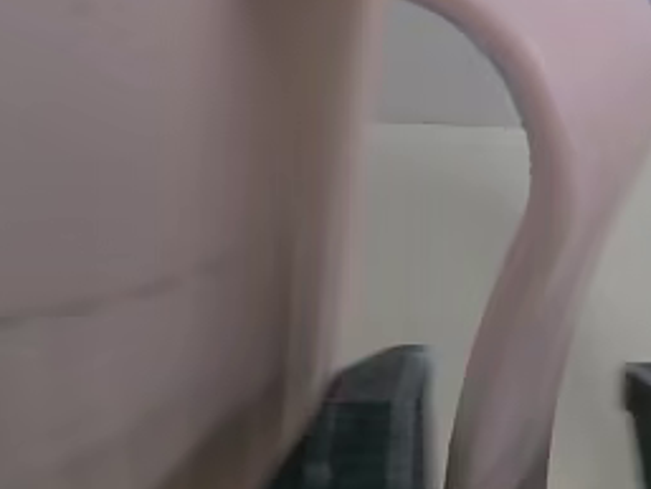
spatial distance the spot at (198, 138) to the spot at (287, 214) (inches): 0.5
the spot at (198, 138) depth estimate (inches): 2.9
the spot at (170, 54) z-depth (inches): 2.7
the spot at (563, 72) z distance from camera (inches): 2.5
the spot at (558, 138) range from camera (inches): 2.6
the spot at (287, 214) z-depth (inches): 3.3
